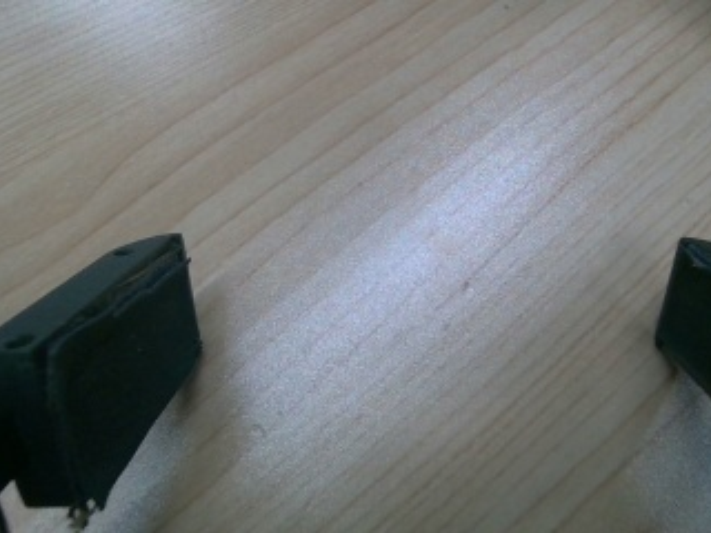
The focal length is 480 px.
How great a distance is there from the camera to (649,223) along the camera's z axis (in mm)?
108

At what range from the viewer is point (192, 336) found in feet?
0.307

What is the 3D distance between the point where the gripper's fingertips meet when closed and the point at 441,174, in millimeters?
24

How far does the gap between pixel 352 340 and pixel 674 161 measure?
0.301ft

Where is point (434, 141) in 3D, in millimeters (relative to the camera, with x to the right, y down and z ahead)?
(20, -31, 118)

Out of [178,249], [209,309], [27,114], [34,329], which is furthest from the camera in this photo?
[27,114]

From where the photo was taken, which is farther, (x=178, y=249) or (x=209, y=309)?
(x=209, y=309)

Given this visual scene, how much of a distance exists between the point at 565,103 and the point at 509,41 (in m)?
0.025

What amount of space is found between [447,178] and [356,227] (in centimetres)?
2.5

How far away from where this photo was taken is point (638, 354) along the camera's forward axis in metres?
0.096

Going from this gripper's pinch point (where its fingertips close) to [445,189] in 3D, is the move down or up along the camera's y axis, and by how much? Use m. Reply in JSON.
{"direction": "up", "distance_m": 0.020}

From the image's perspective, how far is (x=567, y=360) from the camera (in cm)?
9.6

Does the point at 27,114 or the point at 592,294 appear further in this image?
the point at 27,114

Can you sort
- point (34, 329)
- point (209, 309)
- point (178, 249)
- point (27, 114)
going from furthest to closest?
point (27, 114) > point (209, 309) > point (178, 249) > point (34, 329)

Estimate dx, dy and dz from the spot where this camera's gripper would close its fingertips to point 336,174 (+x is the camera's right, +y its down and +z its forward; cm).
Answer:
(-2.4, -2.4, 0.5)

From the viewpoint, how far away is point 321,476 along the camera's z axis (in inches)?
3.56

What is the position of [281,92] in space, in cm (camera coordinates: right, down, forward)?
(-1.9, -4.5, 12.5)

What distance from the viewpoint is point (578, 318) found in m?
0.100

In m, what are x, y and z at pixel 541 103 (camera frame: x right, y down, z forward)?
(0.048, -0.043, 0.122)

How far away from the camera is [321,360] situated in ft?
0.324

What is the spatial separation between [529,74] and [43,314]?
12.0 cm

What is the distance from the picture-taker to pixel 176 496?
0.298 ft

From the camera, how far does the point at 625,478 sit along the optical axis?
87 millimetres

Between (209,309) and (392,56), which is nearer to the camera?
(209,309)

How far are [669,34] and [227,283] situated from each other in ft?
0.449

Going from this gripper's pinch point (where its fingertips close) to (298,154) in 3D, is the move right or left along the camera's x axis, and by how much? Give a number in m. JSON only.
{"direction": "left", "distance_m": 0.033}

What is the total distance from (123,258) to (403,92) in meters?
0.081
